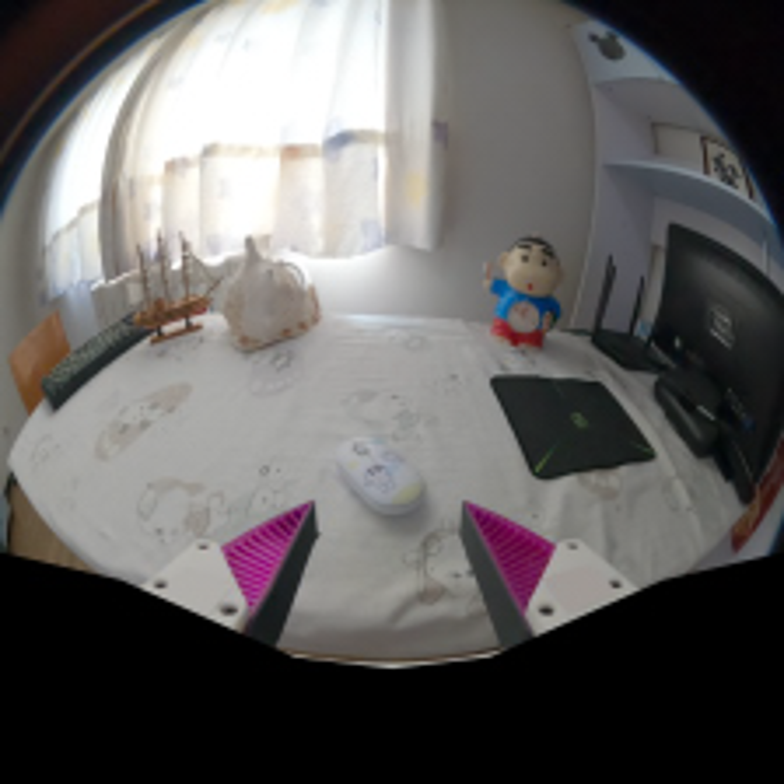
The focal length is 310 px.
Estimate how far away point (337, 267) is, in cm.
83.8
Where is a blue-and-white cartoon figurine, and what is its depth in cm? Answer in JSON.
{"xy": [526, 309], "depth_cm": 53.1}
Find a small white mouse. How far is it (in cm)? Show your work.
Position in the image: (372, 467)
Edges: (359, 496), (399, 456)
Apparent span = √((399 − 359)² + (496 − 456)²) = 57 px
Physical span ≈ 5.4 cm
Depth = focal length × physical span ÷ apparent span = 310 × 5.4 ÷ 57 = 29.4 cm
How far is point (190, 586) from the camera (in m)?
0.064
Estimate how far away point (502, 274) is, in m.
0.555
